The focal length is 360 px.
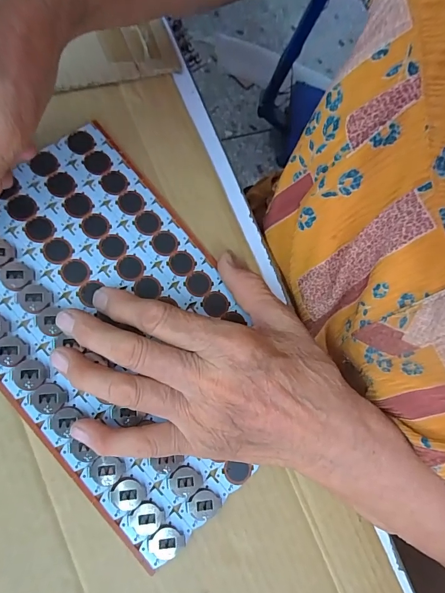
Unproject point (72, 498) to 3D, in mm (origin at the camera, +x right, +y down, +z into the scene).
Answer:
(-86, 116, 184)

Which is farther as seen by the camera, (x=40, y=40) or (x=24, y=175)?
(x=24, y=175)

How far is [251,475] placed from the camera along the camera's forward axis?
21.7 cm

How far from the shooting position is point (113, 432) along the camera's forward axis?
0.184 metres

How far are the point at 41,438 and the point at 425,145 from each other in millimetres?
248

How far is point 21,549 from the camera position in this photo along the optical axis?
0.549 ft

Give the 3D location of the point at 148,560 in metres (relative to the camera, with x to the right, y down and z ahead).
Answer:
(-0.042, 0.151, 0.182)

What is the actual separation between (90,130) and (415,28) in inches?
7.47

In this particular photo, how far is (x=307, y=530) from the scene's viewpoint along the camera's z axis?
219mm

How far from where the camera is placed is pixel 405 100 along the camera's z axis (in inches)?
7.68

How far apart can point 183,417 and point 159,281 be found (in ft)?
0.310

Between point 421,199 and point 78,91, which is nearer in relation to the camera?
point 421,199

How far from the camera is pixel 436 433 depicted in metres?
0.198

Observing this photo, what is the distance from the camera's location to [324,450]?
0.199 meters

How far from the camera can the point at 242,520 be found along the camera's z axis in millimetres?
207

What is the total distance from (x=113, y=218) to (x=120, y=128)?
0.072 m

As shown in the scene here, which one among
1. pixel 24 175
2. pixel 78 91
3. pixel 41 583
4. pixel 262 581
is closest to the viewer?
pixel 41 583

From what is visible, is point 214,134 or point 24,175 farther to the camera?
point 214,134

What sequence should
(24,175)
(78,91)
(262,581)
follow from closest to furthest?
(262,581) → (24,175) → (78,91)

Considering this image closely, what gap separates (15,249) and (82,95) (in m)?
0.127

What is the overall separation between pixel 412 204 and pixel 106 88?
8.70 inches

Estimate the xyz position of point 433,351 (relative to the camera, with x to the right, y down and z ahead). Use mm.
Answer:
(110, 31, 201)

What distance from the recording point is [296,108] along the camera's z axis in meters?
1.418
